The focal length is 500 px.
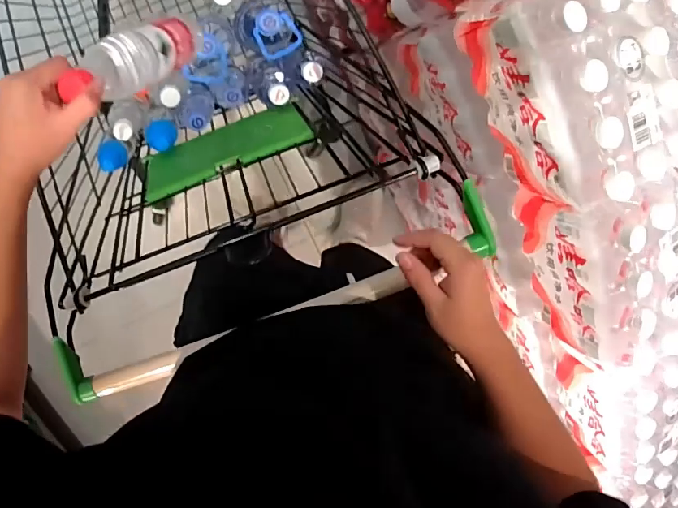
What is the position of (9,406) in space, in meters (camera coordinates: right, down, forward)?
(-0.266, 0.131, 0.333)

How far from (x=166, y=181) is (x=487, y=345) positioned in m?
0.513

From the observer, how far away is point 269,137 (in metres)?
0.727

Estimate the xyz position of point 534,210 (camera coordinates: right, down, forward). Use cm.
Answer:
(27.3, -5.7, 65.0)

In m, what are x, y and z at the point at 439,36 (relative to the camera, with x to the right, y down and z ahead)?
(0.157, -0.309, 0.668)

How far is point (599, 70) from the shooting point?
1.410 feet

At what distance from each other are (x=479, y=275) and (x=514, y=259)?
1.202 ft

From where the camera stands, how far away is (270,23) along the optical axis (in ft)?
2.244

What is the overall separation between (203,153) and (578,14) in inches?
22.15

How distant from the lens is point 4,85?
0.322 meters

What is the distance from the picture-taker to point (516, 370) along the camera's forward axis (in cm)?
44.7

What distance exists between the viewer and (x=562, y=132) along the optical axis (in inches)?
19.97

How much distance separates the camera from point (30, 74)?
1.070 ft

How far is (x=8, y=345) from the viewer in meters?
0.328

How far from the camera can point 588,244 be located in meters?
0.563

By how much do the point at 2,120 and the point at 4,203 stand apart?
0.070m
